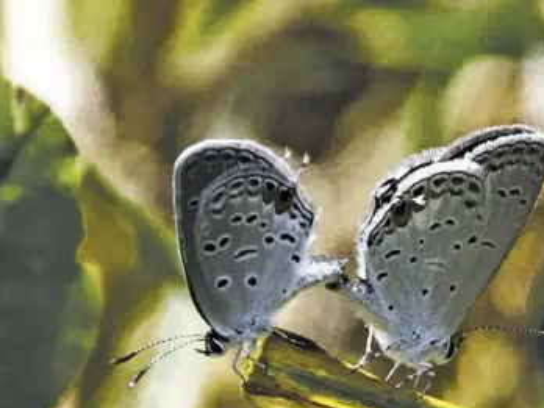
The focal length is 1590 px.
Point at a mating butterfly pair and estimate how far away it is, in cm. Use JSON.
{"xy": [394, 241], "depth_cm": 9.3}
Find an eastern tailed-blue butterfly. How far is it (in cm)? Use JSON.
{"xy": [441, 241], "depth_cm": 9.3}
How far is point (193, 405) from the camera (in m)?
0.100
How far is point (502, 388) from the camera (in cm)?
10.9
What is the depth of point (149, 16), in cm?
10.3
